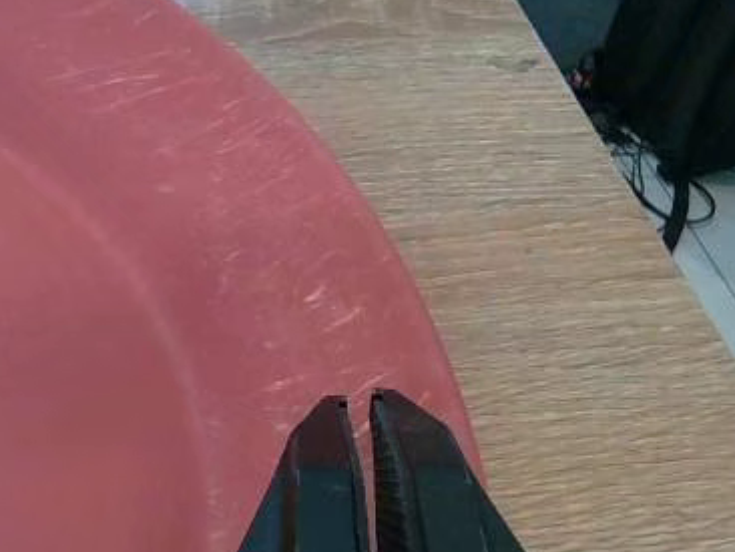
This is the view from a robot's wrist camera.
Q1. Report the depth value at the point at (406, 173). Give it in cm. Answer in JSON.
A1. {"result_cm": 17.4}

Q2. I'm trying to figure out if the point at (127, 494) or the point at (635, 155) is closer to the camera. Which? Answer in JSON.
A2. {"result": "point at (127, 494)"}

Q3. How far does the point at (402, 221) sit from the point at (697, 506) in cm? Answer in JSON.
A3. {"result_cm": 7.2}

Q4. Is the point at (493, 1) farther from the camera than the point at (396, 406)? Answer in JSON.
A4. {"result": true}

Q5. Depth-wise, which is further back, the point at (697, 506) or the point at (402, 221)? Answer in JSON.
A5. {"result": "point at (402, 221)"}

